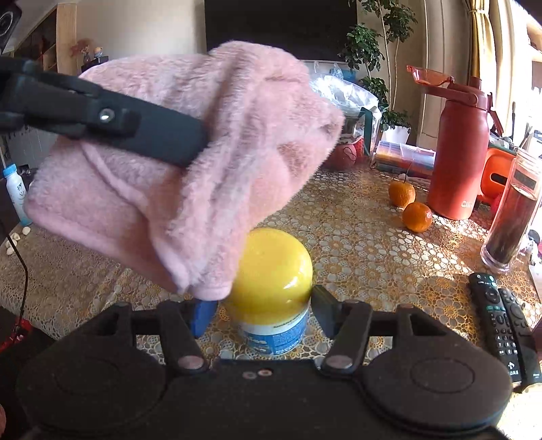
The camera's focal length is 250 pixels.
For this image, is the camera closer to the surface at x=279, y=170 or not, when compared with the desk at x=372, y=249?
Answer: Yep
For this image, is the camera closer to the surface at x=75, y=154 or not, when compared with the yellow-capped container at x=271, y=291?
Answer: Yep
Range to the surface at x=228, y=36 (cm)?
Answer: About 152.8 cm
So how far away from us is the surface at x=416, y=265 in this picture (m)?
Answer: About 0.282 m
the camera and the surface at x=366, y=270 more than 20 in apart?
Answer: Nope
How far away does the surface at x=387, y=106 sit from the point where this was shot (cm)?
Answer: About 148.6 cm
